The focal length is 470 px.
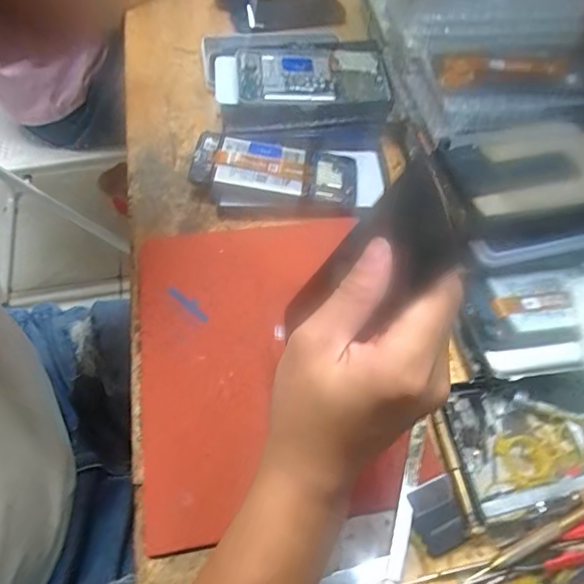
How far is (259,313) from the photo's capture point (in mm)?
388

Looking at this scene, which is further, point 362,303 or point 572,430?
point 572,430

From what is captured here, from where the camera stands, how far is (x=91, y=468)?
0.426 m

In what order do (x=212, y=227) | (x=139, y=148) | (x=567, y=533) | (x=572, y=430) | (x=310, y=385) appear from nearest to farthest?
(x=310, y=385) → (x=567, y=533) → (x=572, y=430) → (x=212, y=227) → (x=139, y=148)

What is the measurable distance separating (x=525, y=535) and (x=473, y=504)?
0.113 ft

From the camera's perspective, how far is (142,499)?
0.308m

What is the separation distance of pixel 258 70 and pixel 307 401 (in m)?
0.379

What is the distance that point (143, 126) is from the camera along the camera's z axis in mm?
505

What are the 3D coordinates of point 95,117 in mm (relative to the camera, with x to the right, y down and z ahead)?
(-343, -305, 818)

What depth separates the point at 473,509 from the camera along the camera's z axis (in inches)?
12.21

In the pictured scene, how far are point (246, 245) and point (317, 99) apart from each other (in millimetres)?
171

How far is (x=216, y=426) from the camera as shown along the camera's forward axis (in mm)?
338

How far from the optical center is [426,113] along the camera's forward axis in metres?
0.437

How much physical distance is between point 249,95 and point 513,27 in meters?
0.246

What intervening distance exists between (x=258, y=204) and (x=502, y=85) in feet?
0.757

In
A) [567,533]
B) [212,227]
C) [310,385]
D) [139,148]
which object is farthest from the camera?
[139,148]

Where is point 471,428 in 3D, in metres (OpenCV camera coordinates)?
(0.132, 0.101, 0.346)

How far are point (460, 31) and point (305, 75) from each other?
0.149m

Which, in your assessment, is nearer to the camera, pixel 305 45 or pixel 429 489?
pixel 429 489

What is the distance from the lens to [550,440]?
341 mm

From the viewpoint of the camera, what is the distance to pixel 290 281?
16.03 inches

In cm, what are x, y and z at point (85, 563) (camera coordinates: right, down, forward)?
(-18.2, 24.0, 41.5)
